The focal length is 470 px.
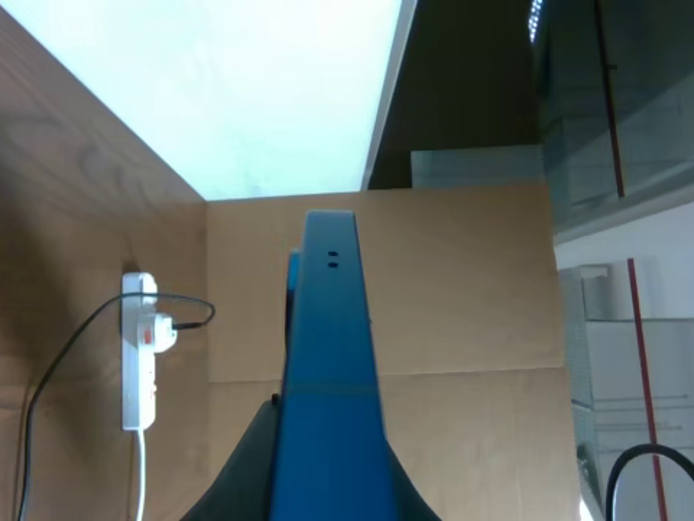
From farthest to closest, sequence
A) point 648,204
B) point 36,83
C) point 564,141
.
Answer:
point 564,141 > point 648,204 > point 36,83

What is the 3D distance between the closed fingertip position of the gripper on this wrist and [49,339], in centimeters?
44.9

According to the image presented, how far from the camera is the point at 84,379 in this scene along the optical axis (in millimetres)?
502

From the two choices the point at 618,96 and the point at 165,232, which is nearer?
the point at 165,232

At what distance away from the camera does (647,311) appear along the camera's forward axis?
2891 millimetres

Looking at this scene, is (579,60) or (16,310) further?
(579,60)

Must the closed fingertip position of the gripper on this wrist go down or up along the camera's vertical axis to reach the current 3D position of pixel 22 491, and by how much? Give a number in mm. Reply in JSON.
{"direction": "down", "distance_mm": 168}

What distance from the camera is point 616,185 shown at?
9.595ft

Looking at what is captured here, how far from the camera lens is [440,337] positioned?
101.5 centimetres

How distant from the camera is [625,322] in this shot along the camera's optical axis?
9.710ft

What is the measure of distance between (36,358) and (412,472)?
789 mm

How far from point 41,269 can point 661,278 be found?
3164 millimetres

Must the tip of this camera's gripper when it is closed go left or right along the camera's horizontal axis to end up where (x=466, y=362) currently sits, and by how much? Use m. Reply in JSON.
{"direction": "right", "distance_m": 0.257}

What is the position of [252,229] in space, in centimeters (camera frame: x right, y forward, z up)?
(-21.8, 106.4, 7.1)

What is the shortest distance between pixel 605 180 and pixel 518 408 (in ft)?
8.250

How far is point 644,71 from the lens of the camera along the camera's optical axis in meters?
2.781

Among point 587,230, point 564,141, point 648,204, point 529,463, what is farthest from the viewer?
point 564,141

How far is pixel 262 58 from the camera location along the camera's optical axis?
1.665 ft

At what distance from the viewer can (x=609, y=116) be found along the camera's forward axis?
3007 millimetres

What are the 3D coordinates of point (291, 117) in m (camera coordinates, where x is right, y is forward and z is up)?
(-0.080, 0.665, 0.203)

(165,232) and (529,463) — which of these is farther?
(529,463)

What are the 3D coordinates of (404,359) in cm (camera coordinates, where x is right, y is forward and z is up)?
(12.0, 101.2, -21.2)

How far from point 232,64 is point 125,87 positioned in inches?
5.40

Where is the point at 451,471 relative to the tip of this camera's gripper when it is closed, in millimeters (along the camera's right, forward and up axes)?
(222, 886, -402)

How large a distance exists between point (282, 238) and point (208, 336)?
0.276m

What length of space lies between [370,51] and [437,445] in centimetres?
79.1

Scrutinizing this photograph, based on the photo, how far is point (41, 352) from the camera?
423mm
